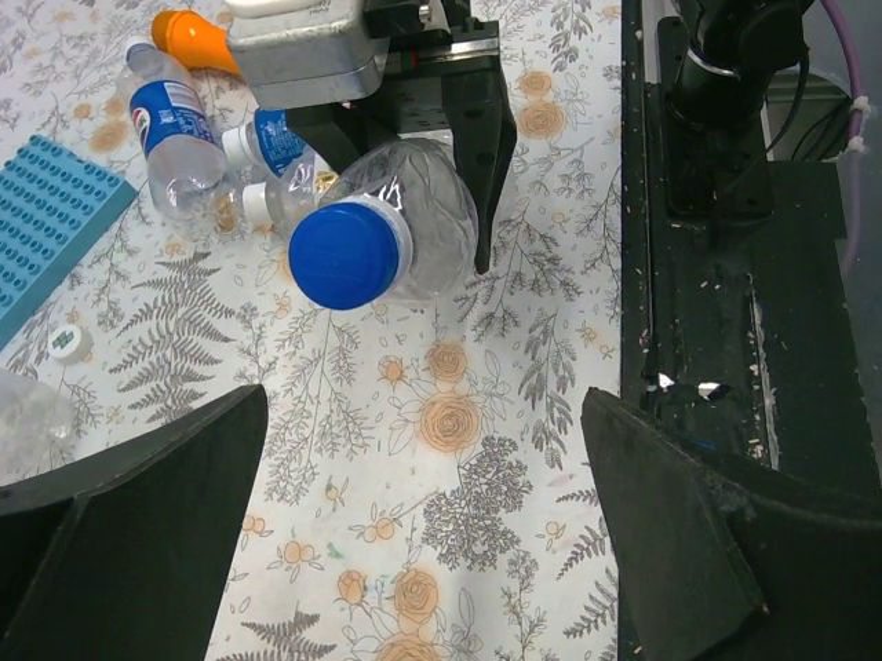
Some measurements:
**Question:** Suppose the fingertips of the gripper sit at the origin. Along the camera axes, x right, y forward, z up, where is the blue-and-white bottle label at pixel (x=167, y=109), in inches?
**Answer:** (-8.2, 10.9, 7.8)

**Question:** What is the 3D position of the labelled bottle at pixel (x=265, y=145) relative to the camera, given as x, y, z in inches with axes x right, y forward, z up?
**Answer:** (-4.9, 16.0, 5.6)

